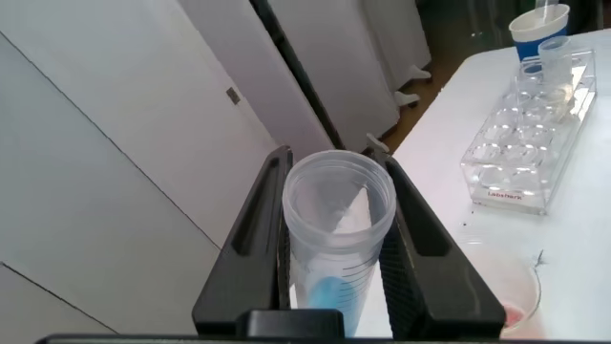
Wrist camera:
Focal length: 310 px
[request] Compute the depth of the spot at pixel (418, 91) in camera coordinates.
[reply] approximately 2.087 m
[request] how far the spot at pixel (138, 43) from the spot at pixel (121, 118)
[reply] approximately 0.234 m
[request] What's the depth of the spot at pixel (70, 170) in this frame?
[reply] approximately 0.858 m
[request] What's the range from the camera to the spot at pixel (194, 175)?
[reply] approximately 0.988 m
[request] I want to know how far the spot at pixel (396, 65) is from the camera.
[reply] approximately 2.128 m
[request] The spot at pixel (138, 43): more than 1.1 m from the lens or not?
[reply] nope
[request] Is the spot at pixel (121, 118) nearer the camera than the spot at pixel (578, 121), or is it the reverse?
[reply] the spot at pixel (578, 121)
[request] Any idea how far the spot at pixel (578, 121) is from the spot at pixel (194, 175)?
[reply] approximately 0.919 m
